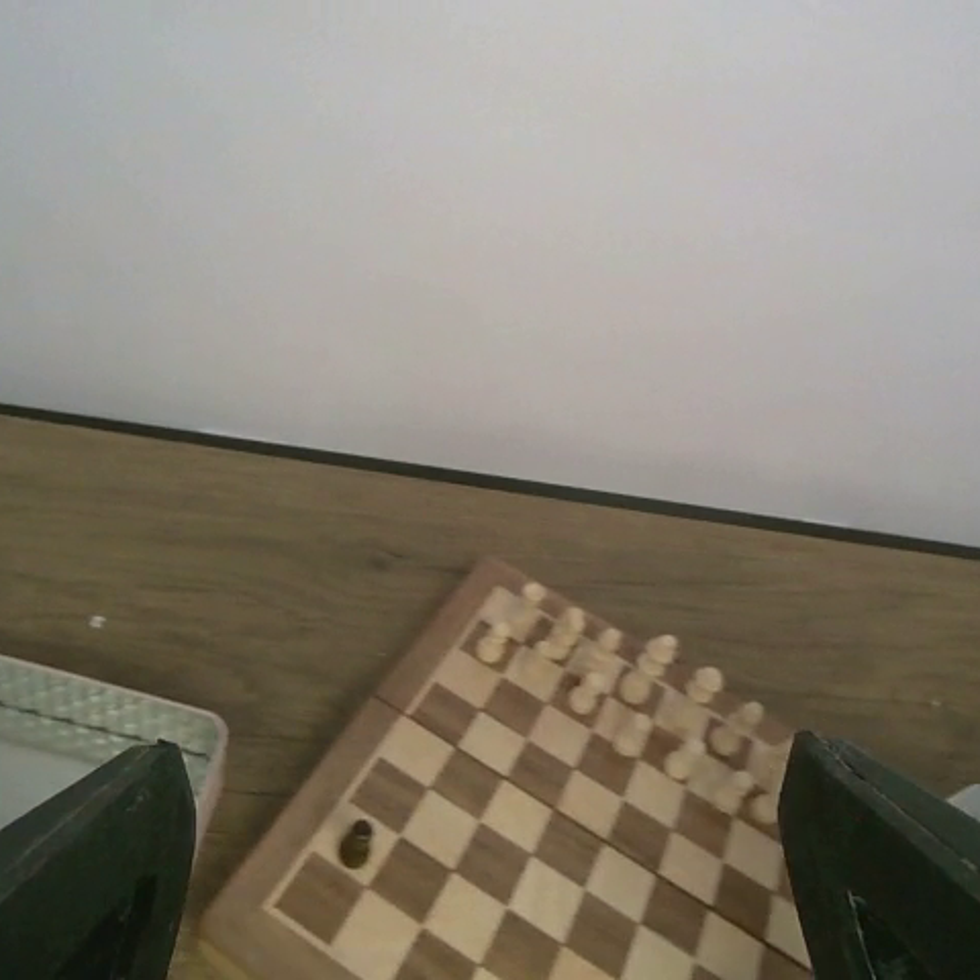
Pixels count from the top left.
What move in the plane perpendicular to the gripper's axis makes the tool tip face the board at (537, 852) head-on, in cm?
3 to the right; 26 down
Tell me the distance from the camera to the dark pawn. Use cm. Just the number.
36
State the lateral offset of the dark pawn with respect to the gripper tips. Use cm.
6 to the left
What forward distance along the tool axis separates the fingertips from the board, in cm? Just the number.
22
End effector frame, image vertical: up or down toward the dark pawn?
down
